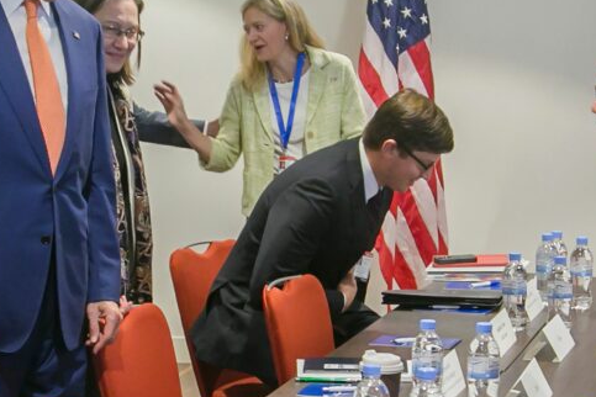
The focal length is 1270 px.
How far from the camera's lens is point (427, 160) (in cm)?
391

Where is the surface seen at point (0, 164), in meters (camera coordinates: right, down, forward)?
(-0.70, -0.08, 3.06)

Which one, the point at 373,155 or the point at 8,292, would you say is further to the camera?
the point at 373,155

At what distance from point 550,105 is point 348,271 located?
2439 mm

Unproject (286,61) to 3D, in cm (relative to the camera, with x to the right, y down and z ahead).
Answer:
(-4, -56, 528)

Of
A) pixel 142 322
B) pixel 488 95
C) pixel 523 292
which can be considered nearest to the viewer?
pixel 142 322

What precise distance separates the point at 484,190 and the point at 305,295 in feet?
9.38

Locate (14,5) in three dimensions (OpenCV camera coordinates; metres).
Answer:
(-0.67, -0.46, 3.13)

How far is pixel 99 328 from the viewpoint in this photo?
3.27 meters

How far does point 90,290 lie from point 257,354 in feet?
2.33

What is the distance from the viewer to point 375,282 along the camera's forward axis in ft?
21.4

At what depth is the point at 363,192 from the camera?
13.0 feet

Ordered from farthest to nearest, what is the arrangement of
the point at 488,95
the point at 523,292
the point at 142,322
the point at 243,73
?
the point at 488,95, the point at 243,73, the point at 523,292, the point at 142,322

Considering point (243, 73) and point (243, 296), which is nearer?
point (243, 296)

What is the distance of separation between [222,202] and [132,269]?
2046 millimetres

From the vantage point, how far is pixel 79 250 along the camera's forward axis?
3234mm

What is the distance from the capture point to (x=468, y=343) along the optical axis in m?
3.57

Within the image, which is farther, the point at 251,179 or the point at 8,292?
the point at 251,179

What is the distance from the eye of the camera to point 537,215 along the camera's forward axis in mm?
6297

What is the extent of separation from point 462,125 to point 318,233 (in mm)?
2635

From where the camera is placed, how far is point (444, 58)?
6.34 metres

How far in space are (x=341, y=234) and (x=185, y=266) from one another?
24.3 inches

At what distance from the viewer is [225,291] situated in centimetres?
396
